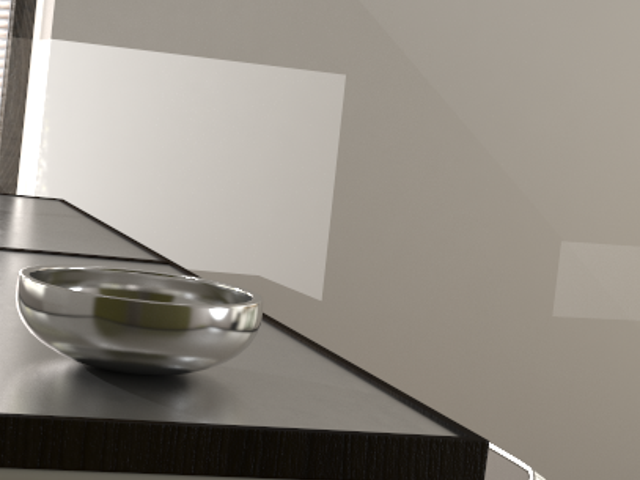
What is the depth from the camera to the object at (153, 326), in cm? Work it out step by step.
Opposite edges: (16, 306), (257, 329)
Real span parallel to the image plane: about 30.8 cm
Span in the image = sqrt((257 - 16)^2 + (329 - 306)^2) = 242 px
Focal length: about 1390 px
Distance from the camera = focal length * real span / span in the image = 1390 * 30.8 / 242 = 176.9 cm
